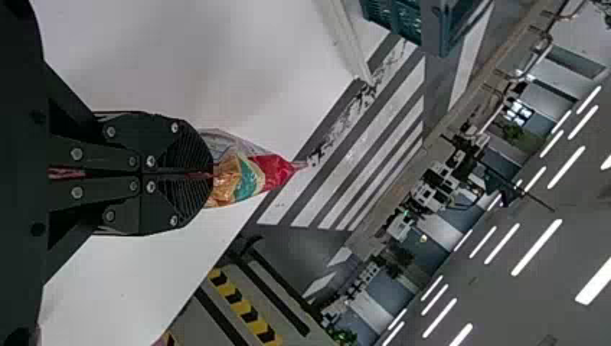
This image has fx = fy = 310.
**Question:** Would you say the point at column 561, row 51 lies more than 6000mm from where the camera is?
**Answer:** yep

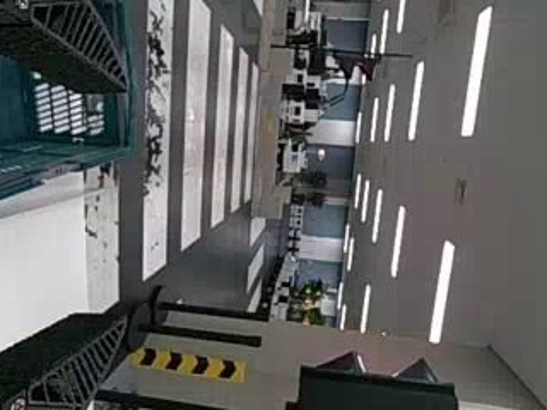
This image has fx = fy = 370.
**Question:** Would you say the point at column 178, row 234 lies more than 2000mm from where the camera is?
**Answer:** yep

